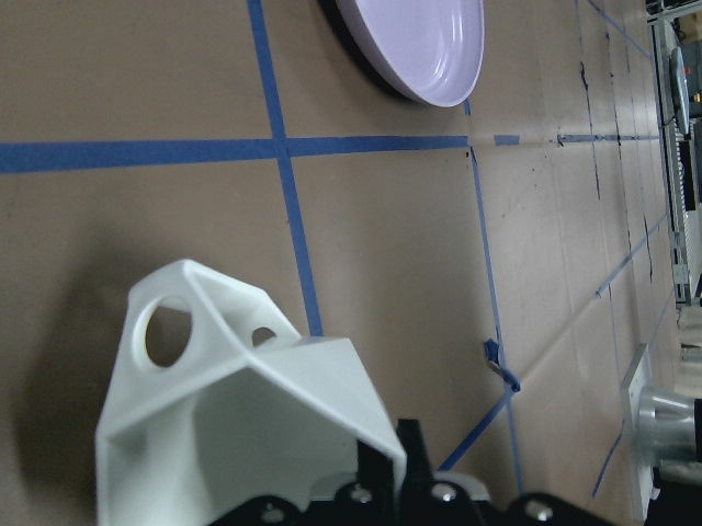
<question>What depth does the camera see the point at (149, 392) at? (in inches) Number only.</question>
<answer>6.1</answer>
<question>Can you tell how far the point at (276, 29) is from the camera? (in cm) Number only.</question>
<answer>28.7</answer>
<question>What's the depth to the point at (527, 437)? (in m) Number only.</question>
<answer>0.550</answer>
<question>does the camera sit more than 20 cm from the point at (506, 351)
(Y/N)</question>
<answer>Y.</answer>
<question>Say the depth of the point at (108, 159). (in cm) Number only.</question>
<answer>21.2</answer>
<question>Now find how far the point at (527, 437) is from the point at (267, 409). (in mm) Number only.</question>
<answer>434</answer>
